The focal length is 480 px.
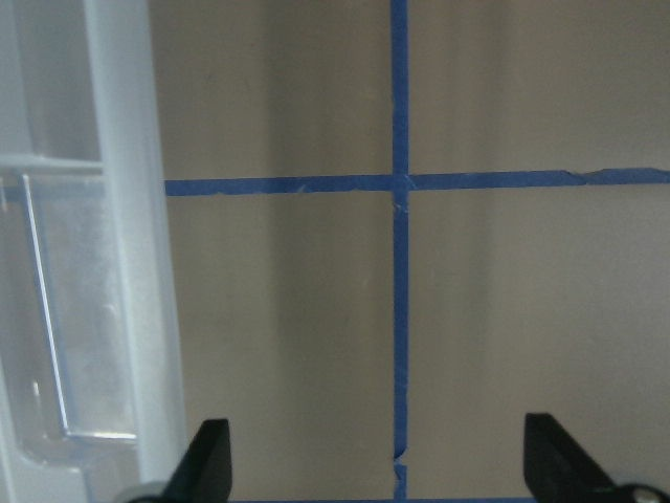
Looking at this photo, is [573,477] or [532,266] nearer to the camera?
[573,477]

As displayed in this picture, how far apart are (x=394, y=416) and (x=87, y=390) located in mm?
219

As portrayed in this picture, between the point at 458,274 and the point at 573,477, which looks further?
the point at 458,274

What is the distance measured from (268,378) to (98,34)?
243 millimetres

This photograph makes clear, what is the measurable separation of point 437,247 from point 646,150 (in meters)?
0.140

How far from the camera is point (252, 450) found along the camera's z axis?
0.353 metres

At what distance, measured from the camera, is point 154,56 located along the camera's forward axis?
0.289 m

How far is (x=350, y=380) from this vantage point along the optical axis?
33.8 centimetres

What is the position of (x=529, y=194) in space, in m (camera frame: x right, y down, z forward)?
(0.118, -0.034, 0.304)

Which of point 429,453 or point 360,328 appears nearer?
point 360,328

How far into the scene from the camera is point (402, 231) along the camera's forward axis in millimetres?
311

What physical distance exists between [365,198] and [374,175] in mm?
15

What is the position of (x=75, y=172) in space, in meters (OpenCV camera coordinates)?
(-0.169, -0.048, 0.307)

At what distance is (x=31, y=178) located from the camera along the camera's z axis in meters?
0.308

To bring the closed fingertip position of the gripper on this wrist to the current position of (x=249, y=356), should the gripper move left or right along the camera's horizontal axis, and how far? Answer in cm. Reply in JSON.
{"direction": "left", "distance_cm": 7.4}

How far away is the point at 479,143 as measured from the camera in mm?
297

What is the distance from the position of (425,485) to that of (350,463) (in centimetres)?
5.9

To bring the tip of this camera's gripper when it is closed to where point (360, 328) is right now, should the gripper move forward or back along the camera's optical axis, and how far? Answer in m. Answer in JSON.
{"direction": "forward", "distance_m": 0.169}

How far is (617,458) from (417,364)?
164mm

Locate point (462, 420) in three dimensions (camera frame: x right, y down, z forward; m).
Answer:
(0.086, 0.122, 0.343)

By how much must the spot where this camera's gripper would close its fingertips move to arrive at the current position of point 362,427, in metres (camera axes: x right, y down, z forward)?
(0.005, 0.068, 0.187)

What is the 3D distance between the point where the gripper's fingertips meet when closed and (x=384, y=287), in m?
0.166

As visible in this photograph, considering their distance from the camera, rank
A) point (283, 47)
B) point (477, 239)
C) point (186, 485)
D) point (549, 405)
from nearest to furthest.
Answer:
point (186, 485) < point (283, 47) < point (477, 239) < point (549, 405)

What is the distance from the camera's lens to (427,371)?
335 millimetres

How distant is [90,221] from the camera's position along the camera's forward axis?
314 mm

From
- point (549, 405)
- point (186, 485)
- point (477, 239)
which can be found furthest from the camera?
point (549, 405)

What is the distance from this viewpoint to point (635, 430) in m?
0.342
